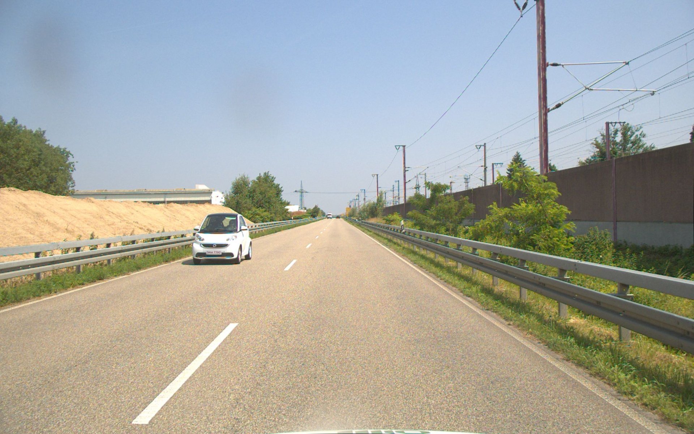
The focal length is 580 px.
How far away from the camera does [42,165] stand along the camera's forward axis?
1998 inches

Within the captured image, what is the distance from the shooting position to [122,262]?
614 inches

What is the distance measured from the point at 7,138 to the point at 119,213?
1598cm

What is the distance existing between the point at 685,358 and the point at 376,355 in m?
3.44

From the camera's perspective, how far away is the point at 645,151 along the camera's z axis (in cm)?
1948

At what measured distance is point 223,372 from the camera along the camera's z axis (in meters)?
5.83

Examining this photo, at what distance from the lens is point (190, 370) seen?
226 inches

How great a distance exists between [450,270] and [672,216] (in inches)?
306

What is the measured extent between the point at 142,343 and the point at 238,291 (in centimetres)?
472

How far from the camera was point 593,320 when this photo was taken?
8742 millimetres

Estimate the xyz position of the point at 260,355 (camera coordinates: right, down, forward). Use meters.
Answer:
(-1.01, 1.47, 6.35)

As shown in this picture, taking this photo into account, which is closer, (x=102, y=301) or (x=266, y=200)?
(x=102, y=301)

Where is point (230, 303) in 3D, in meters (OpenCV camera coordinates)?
(-2.11, 1.48, 10.06)

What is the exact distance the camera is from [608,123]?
7919 cm

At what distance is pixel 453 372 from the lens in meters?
5.76

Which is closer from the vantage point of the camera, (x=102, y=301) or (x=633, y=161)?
(x=102, y=301)

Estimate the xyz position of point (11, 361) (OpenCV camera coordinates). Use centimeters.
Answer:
(-360, 149, 616)

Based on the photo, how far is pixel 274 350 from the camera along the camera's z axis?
6604 mm

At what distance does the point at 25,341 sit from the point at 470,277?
967 cm

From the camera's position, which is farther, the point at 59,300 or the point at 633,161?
the point at 633,161

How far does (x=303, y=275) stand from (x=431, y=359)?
885cm

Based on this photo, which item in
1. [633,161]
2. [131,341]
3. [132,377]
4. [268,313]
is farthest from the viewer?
[633,161]

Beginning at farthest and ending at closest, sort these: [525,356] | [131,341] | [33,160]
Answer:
1. [33,160]
2. [131,341]
3. [525,356]
